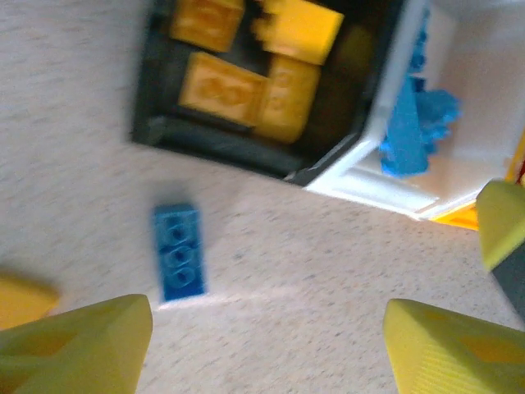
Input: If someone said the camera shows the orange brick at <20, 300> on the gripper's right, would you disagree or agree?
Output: Disagree
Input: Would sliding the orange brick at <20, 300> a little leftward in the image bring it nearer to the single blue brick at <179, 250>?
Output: No
